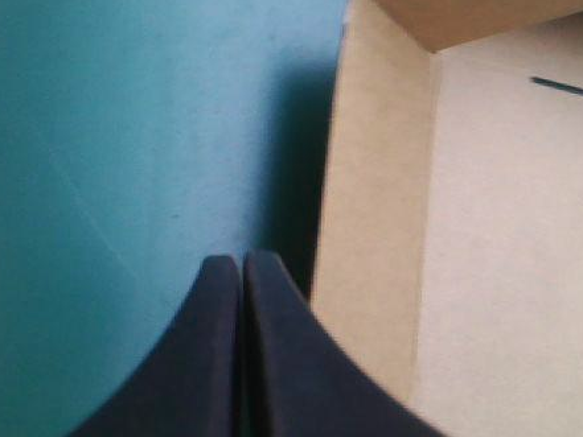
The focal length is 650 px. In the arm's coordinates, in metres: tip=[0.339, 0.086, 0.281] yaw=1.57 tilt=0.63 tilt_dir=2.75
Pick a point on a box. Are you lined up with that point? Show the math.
Box: at (487, 279)
Where the gripper would land, going straight down: (124, 289)
Gap right in the image ≈ 0.198 m
Gap up in the image ≈ 0.000 m
Image right, in the arm's axes = (cos(yaw), sin(yaw)) = (cos(1.57), sin(1.57)) = (0.001, 1.000)
Image up, in the arm's axes = (-sin(yaw), cos(yaw)) = (-1.000, 0.001)
Move = gap right · image right + gap up · image up = 0.198 · (0.001, 1.000) + 0.000 · (-1.000, 0.001) = (0.000, 0.198) m
New position = tip + move = (0.339, 0.086) + (0.000, 0.198) = (0.339, 0.284) m
Distance to move = √(0.000² + 0.198²) = 0.198 m
Lined up (within 0.02 m)? 0.198 ≥ 0.02, so no
